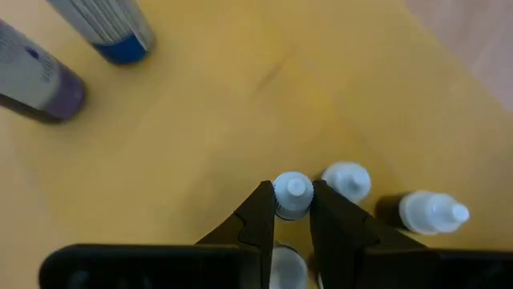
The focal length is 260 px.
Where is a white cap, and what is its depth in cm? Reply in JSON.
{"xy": [434, 215], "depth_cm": 9.7}
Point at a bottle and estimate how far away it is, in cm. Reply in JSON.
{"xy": [42, 87], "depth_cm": 12.2}
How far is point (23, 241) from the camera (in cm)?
12.9
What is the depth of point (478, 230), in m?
0.137
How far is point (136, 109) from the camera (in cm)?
14.9
